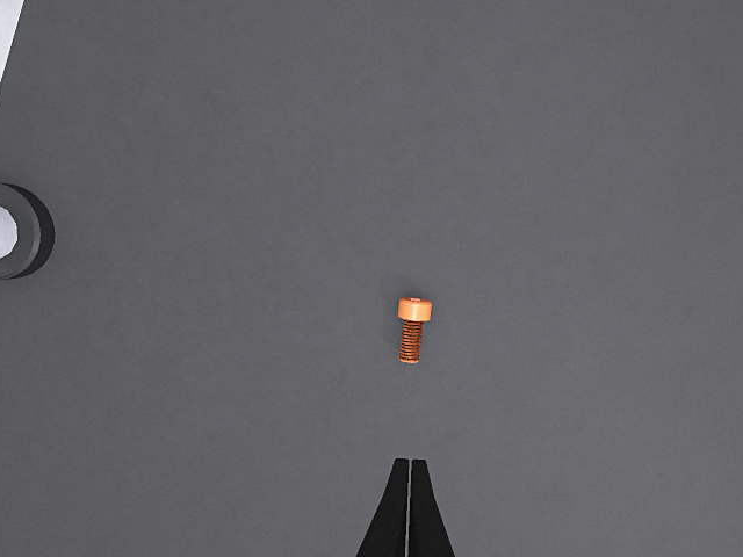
forward distance from the jaw tips along the approach axis to the bolt:
26.4 cm
distance from camera to pixel (196, 375):
43.3 cm
pixel (476, 355) offset from gripper (L/R):
Right by 6.1 cm
approach-axis distance from fingertips to pixel (410, 258):
28.1 cm
fingertip-to-pixel (196, 375) lateral offset:
Left by 21.6 cm
gripper advance to level with pixel (476, 355):
29.3 cm
Vertical direction from the tool axis to the bolt in wrist view:
Up
